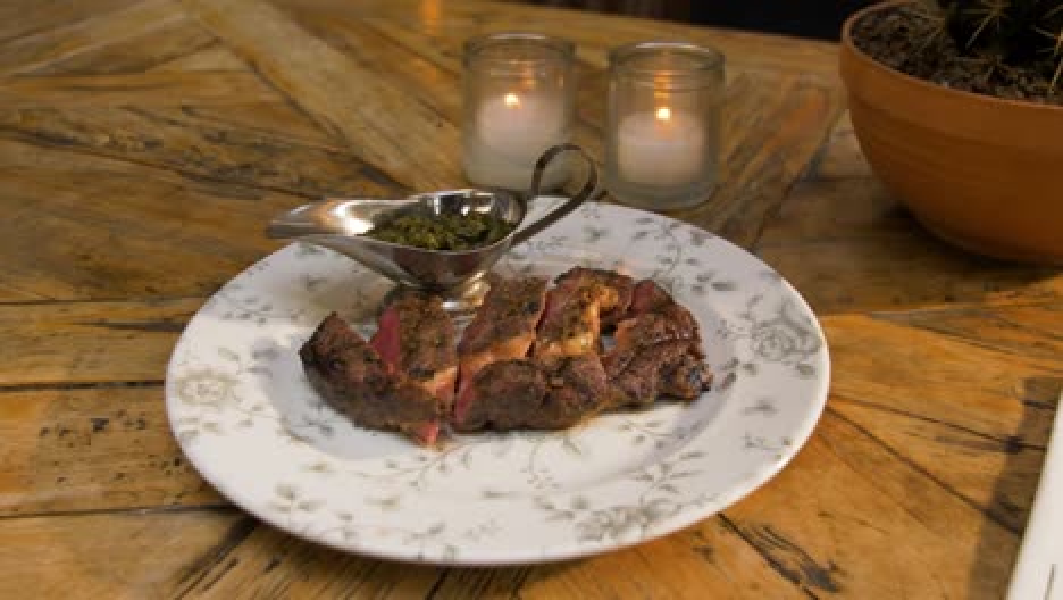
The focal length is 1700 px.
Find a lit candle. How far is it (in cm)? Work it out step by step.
Location: (514, 139)
Edges: (473, 180), (557, 101)
Size in pixels = sqrt((557 - 473)^2 + (180 - 101)^2) = 115 px
Real size: about 6.0 cm
Distance from the camera = focal length * real size / size in pixels = 1700 * 6.0 / 115 = 88.7 cm
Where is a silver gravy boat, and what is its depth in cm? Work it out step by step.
Location: (430, 262)
Edges: (271, 237), (593, 192)
Size in pixels = sqrt((593 - 271)^2 + (237 - 192)^2) = 325 px
Real size: about 14.4 cm
Distance from the camera = focal length * real size / size in pixels = 1700 * 14.4 / 325 = 75.3 cm
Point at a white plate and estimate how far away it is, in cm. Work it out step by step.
Location: (498, 471)
Edges: (176, 430), (825, 389)
Size in pixels = sqrt((825 - 176)^2 + (430 - 389)^2) = 650 px
Real size: about 24.8 cm
Distance from the camera = focal length * real size / size in pixels = 1700 * 24.8 / 650 = 64.9 cm
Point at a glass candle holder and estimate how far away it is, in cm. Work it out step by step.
Location: (664, 123)
Edges: (657, 210), (668, 44)
Size in pixels = sqrt((668 - 657)^2 + (210 - 44)^2) = 166 px
Real size: about 8.4 cm
Distance from the camera = focal length * real size / size in pixels = 1700 * 8.4 / 166 = 86.0 cm
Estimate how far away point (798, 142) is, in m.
0.932
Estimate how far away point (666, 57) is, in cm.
89.5
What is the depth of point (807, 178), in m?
0.892
